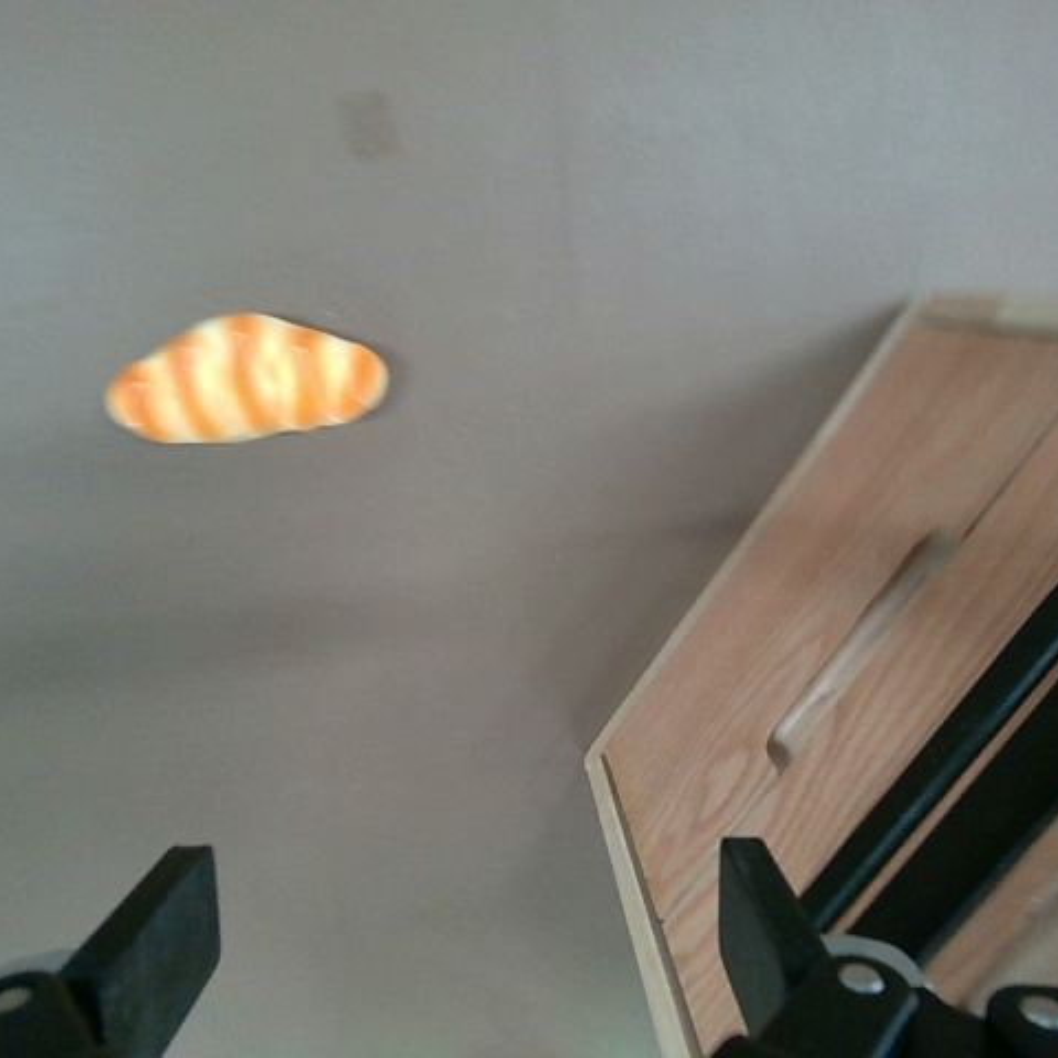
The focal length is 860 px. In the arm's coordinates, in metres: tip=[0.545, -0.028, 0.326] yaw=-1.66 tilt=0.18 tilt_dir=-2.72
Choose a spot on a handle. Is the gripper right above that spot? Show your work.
Handle: at (1052, 708)
Going straight down, the gripper lands at: (448, 451)
Error right in the picture ≈ 0.178 m
Error up in the picture ≈ -0.030 m
Picture right, in the arm's axes = (cos(yaw), sin(yaw)) = (cos(-1.66), sin(-1.66)) = (-0.089, -0.996)
Picture up, in the arm's axes = (-sin(yaw), cos(yaw)) = (0.996, -0.089)
Move = error right * picture right + error up * picture up = 0.178 * (-0.089, -0.996) + (-0.030) * (0.996, -0.089) = (-0.046, -0.175) m
Goal = tip + move = (0.545, -0.028) + (-0.046, -0.175) = (0.499, -0.203) m
Length of the move = sqrt((-0.046)^2 + (-0.175)^2) = 0.181 m
Lined up (within 0.02 m)? 0.181 >= 0.02, so no
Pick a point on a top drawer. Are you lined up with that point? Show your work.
Top drawer: at (1052, 662)
Going straight down, the gripper lands at: (448, 451)
Error right in the picture ≈ 0.173 m
Error up in the picture ≈ -0.013 m
Picture right, in the arm's axes = (cos(yaw), sin(yaw)) = (cos(-1.66), sin(-1.66)) = (-0.089, -0.996)
Picture up, in the arm's axes = (-sin(yaw), cos(yaw)) = (0.996, -0.089)
Move = error right * picture right + error up * picture up = 0.173 * (-0.089, -0.996) + (-0.013) * (0.996, -0.089) = (-0.028, -0.171) m
Goal = tip + move = (0.545, -0.028) + (-0.028, -0.171) = (0.517, -0.199) m
Length of the move = sqrt((-0.028)^2 + (-0.171)^2) = 0.173 m
Lined up (within 0.02 m)? 0.173 >= 0.02, so no
